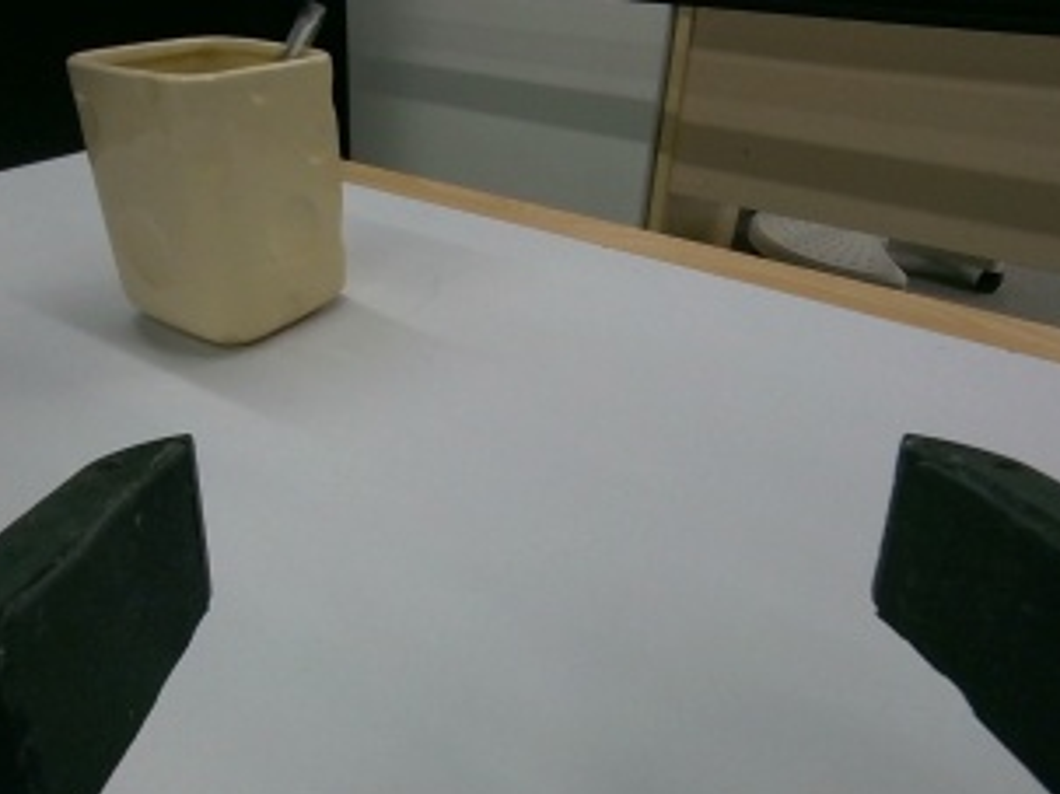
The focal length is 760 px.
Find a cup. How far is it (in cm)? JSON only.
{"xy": [204, 113], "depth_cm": 26.7}
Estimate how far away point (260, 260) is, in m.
0.307
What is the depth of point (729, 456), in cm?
26.8
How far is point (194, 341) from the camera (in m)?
0.332
